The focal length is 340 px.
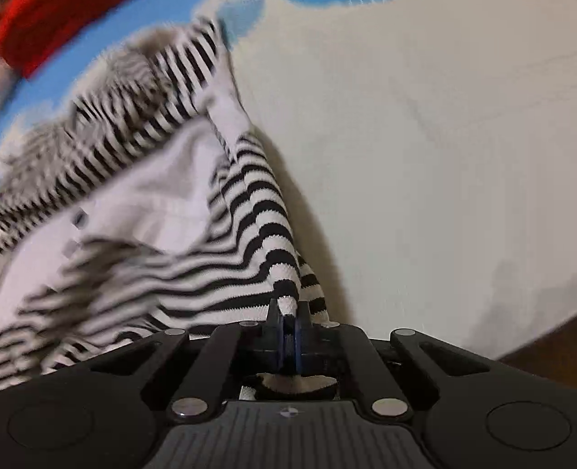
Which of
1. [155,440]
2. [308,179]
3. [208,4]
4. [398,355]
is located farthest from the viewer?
[208,4]

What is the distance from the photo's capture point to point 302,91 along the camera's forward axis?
11.67 inches

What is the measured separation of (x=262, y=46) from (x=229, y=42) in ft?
0.197

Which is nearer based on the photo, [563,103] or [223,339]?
[223,339]

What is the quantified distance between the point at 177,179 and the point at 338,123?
14.6 cm

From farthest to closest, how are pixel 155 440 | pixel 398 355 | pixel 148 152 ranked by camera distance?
pixel 148 152 → pixel 398 355 → pixel 155 440

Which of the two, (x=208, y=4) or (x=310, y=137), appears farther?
(x=208, y=4)

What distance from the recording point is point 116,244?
27.7cm

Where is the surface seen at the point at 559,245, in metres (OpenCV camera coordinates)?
(0.184, 0.008, 0.177)

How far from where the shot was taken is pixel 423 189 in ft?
0.728

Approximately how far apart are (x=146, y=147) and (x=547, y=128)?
37.3cm

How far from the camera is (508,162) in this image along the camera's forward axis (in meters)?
0.207

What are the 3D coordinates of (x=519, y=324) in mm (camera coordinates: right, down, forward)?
(145, 58, 174)

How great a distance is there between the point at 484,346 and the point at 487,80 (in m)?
0.219

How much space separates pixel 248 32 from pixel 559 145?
37.6 cm

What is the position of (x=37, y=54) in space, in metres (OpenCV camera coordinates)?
(-0.736, -0.519, 0.686)

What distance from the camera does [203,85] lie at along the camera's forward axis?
33.1cm

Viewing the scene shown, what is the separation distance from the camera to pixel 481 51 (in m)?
0.254

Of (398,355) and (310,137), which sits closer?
(398,355)

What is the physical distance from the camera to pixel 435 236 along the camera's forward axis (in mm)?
208

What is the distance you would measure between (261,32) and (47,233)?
361 millimetres

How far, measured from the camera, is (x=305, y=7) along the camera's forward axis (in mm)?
377

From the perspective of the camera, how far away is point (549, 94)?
21.6cm
